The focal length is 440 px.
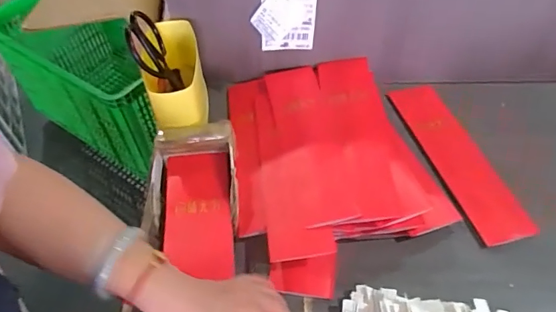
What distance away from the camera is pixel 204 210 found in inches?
21.10

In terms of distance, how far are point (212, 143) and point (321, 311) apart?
0.246m

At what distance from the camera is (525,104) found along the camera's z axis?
694 mm

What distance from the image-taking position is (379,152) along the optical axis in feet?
1.879

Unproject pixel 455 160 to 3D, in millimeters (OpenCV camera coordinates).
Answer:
(247, 6, 618)

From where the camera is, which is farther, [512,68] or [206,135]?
[512,68]

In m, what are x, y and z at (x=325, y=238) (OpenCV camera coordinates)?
(0.054, 0.094, 0.502)

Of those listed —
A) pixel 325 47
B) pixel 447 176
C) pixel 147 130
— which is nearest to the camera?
pixel 447 176

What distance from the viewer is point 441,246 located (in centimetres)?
53.8

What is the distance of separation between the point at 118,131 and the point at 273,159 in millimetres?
722

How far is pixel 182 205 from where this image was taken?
0.536 m

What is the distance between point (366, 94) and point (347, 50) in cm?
8.3

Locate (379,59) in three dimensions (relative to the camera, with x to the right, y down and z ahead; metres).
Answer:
(0.156, -0.148, 0.680)

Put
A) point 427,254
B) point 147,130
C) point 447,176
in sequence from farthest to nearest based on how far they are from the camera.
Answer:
point 147,130 > point 447,176 > point 427,254

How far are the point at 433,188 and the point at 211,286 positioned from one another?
31.5 centimetres

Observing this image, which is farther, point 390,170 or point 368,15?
point 368,15

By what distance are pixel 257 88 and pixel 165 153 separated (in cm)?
19.0

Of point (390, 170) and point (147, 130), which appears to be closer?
point (390, 170)

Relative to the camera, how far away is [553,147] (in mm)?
642

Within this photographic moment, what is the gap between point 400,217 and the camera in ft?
1.687

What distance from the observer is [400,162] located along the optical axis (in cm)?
57.1

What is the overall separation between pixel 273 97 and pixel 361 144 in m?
0.153

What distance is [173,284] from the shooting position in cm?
38.9
